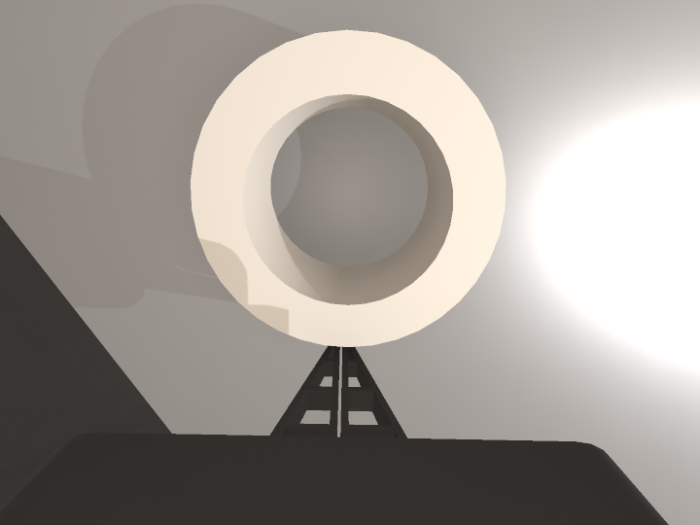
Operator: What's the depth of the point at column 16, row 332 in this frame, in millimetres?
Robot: 1272mm
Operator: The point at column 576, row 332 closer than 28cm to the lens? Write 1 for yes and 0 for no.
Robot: 1
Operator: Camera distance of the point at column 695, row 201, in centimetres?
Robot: 18.2cm
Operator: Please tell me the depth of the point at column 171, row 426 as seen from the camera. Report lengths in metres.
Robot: 0.224m
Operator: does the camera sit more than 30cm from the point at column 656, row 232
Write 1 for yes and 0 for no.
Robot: 0
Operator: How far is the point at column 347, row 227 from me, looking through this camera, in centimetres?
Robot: 18.7cm
